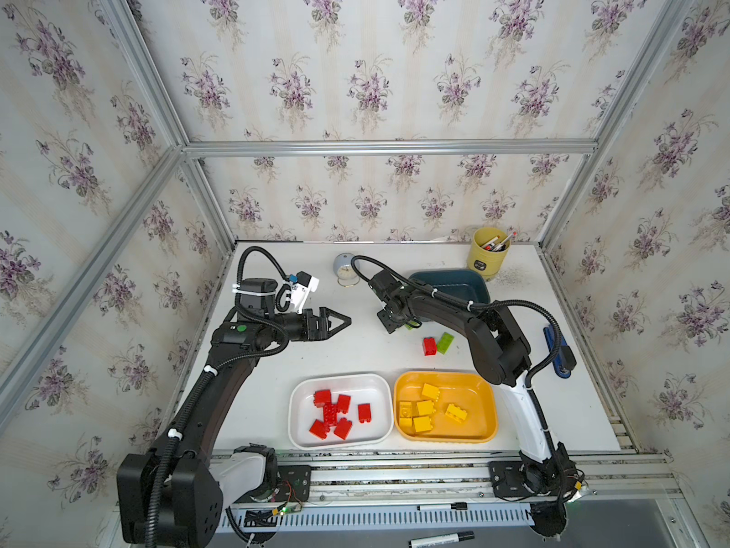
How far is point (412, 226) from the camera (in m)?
1.250
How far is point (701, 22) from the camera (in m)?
0.708
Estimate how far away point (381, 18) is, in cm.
79.9
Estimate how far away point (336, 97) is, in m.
0.933
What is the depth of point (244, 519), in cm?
70.3
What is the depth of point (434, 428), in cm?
81.0
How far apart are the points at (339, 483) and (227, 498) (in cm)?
31.2
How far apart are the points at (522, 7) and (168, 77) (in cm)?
91.0
